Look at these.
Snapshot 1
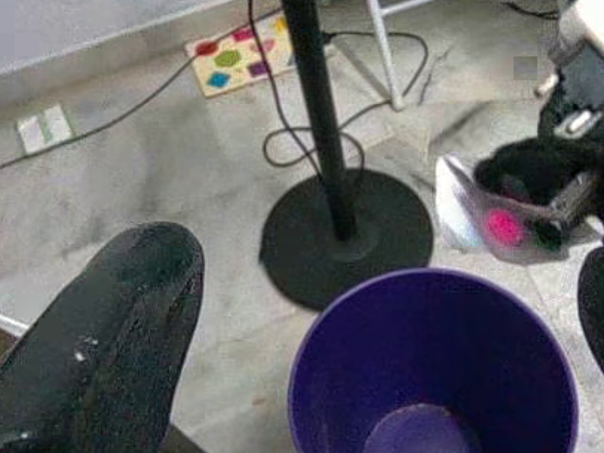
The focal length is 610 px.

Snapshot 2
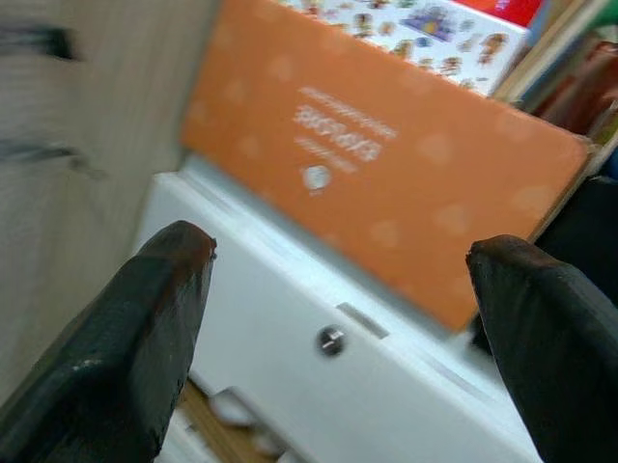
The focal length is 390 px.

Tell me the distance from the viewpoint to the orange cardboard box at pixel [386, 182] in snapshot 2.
Depth: 34.4 cm.
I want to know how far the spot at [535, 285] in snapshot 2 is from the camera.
7.3 cm or so.
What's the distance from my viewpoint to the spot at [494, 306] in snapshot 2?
Estimated at 8.9 cm.
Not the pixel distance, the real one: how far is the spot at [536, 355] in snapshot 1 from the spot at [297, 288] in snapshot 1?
Somewhere around 44.4 cm.
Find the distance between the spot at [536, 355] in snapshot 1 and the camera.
About 62.9 cm from the camera.
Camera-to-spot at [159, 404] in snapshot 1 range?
8.8 cm or so.
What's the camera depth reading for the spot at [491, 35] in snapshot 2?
Around 32.6 cm.
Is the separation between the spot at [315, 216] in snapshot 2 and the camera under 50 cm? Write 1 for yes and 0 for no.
1
